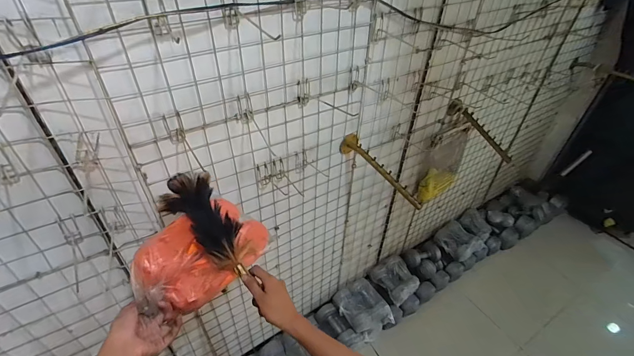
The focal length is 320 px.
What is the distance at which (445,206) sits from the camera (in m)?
1.719

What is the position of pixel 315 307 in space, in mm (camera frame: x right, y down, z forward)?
(-5, 596, 1458)

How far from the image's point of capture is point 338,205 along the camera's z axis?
114.6cm

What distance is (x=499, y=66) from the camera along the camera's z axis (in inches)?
48.17

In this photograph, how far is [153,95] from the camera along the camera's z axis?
593mm

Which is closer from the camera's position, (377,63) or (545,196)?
(377,63)

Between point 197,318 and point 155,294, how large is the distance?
0.608 meters

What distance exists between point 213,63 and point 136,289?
427 millimetres

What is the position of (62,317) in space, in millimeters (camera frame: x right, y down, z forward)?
(-598, 329, 746)

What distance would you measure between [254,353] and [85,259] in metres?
0.881

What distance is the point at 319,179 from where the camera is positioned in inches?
39.33

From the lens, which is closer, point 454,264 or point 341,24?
point 341,24

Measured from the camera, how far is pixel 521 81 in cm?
137.8

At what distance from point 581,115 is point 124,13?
2362 mm

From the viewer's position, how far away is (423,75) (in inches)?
39.05

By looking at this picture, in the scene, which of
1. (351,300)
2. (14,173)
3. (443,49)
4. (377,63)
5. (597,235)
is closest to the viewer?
(14,173)

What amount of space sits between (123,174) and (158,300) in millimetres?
282

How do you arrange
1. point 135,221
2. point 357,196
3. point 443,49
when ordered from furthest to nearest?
point 357,196, point 443,49, point 135,221

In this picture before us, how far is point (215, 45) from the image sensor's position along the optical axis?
60.5 cm

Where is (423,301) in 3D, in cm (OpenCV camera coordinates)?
(53.4, 61.7, 158.2)

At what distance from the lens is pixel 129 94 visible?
56.8cm

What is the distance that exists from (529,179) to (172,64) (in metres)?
2.212

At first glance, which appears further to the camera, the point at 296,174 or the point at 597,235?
the point at 597,235
